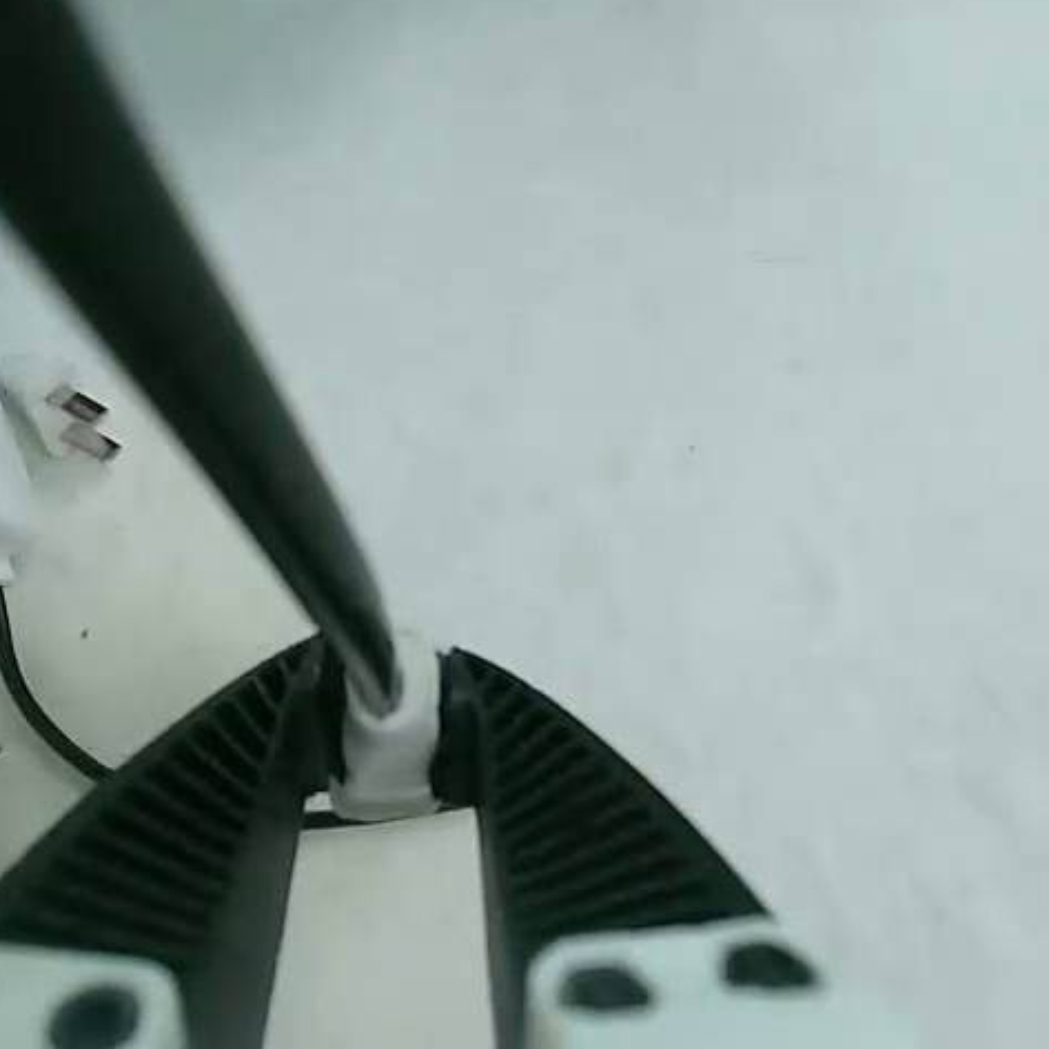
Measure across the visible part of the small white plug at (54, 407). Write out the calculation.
Actual span ≈ 1.5 cm
Opposite edges: (31, 427), (77, 388)
Span in the image = √((77 − 31)² + (427 − 388)²) = 60 px
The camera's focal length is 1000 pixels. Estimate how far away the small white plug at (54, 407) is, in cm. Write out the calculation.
Depth = focal length × actual span ÷ span in the image = 1000 × 1.5 ÷ 60 = 25.0 cm
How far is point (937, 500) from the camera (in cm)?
23.5
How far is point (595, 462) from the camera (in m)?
0.241
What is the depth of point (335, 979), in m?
0.189
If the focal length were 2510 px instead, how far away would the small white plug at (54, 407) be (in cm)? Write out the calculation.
Depth = focal length × actual span ÷ span in the image = 2510 × 1.5 ÷ 60 = 62.8 cm
